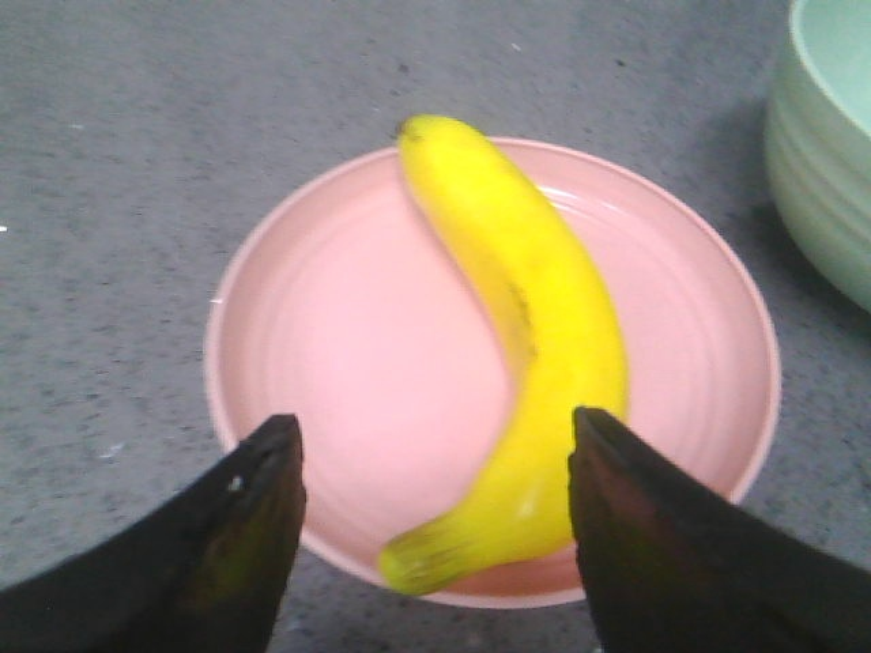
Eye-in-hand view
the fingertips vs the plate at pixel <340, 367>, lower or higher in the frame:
lower
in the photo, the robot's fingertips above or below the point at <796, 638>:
above
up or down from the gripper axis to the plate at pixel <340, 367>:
down
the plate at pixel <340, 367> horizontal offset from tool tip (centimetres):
3.4 to the left
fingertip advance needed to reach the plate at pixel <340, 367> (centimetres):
13.1
